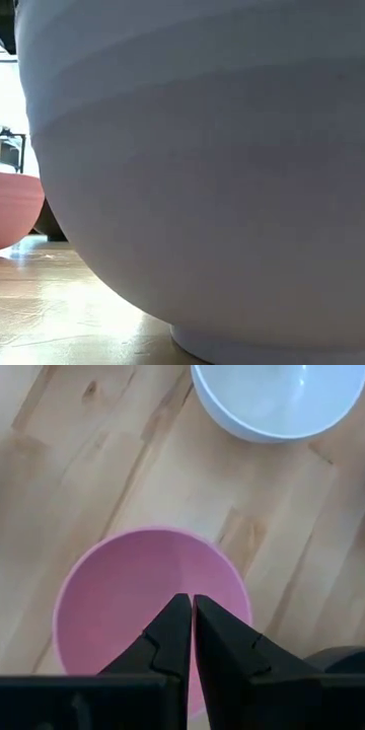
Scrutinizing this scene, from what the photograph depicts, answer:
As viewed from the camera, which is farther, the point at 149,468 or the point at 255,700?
the point at 149,468

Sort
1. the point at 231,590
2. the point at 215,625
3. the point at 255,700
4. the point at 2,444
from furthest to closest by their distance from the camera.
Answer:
1. the point at 2,444
2. the point at 231,590
3. the point at 215,625
4. the point at 255,700

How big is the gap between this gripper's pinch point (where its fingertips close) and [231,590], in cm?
16.2

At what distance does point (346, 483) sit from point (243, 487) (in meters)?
0.113

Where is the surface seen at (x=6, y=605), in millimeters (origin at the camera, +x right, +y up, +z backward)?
(-161, -53, -289)

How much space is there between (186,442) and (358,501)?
19.2 centimetres

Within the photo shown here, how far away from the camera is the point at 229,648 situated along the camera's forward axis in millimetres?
69

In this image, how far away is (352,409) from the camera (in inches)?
14.03

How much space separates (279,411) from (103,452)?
0.179 m

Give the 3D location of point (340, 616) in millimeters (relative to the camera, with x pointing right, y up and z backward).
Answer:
(164, -71, -350)

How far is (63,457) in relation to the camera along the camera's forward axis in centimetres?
30.0

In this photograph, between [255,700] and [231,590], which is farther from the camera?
[231,590]

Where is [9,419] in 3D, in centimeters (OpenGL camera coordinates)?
(-15.9, 11.8, -29.2)

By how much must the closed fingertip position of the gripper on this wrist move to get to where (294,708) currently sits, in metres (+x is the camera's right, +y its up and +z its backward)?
(0.011, 0.000, 0.068)

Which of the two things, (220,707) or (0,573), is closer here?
(220,707)

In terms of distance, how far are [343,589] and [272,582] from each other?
3.10 inches

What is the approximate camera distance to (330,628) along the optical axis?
347 mm

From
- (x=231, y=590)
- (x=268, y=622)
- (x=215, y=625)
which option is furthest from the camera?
(x=268, y=622)

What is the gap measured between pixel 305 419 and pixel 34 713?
0.327 metres

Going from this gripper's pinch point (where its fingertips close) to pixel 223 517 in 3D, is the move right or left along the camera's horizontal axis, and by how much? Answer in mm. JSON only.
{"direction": "right", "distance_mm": 37}

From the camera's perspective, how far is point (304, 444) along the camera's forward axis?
34.6 centimetres

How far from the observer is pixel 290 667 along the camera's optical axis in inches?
2.42

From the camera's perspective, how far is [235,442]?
13.06 inches

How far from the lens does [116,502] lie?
309mm

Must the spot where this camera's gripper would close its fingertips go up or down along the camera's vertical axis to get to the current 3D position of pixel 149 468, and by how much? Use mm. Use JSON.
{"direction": "up", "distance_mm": 97}

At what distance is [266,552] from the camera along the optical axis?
336 millimetres
